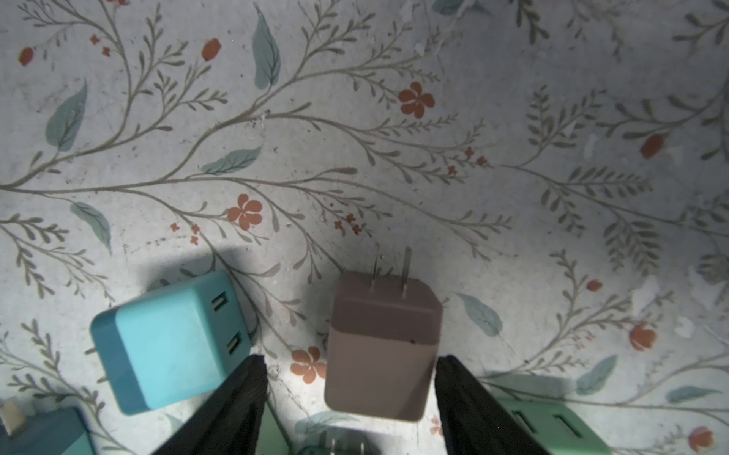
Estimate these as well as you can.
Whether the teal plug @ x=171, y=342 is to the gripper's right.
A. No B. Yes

A

